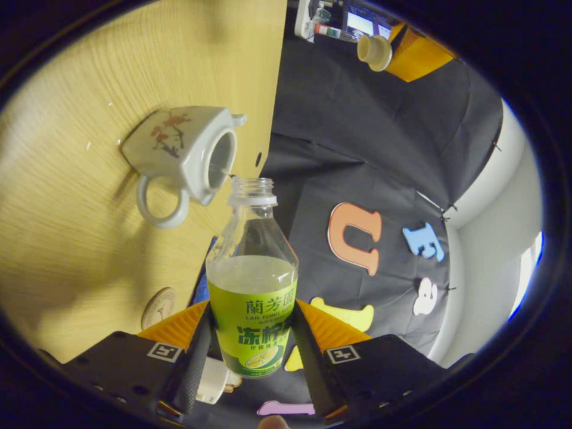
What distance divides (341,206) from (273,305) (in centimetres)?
80.2

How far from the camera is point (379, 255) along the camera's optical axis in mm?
800

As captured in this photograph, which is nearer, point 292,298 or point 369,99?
point 292,298

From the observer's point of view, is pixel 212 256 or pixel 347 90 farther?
pixel 347 90

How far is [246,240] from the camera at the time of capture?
0.355ft

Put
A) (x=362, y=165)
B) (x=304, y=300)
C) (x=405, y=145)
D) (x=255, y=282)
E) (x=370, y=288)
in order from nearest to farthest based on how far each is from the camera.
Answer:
(x=255, y=282) < (x=304, y=300) < (x=370, y=288) < (x=405, y=145) < (x=362, y=165)

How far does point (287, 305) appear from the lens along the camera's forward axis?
10.8 cm

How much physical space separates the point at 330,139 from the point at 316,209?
1.548 ft

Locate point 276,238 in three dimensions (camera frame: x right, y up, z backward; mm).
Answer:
(-5, -16, -116)

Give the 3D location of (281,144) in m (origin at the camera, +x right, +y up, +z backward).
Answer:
(-0.013, 0.419, -0.948)

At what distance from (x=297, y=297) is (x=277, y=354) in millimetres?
528

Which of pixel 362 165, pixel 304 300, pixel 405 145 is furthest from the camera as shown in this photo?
pixel 362 165

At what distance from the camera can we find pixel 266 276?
0.332ft

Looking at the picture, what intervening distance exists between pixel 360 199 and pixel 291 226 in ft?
1.411

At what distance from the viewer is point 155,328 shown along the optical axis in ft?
0.231

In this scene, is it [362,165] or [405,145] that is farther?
[362,165]

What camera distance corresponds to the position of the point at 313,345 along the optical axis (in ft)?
0.251

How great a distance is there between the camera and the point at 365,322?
0.615 metres

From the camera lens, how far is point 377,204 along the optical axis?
944 millimetres

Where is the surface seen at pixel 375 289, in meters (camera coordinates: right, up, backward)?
(0.405, -0.361, -0.707)

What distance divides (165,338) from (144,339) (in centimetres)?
1.4

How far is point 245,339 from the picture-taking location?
0.319 ft

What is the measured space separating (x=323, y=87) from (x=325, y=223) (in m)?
0.724
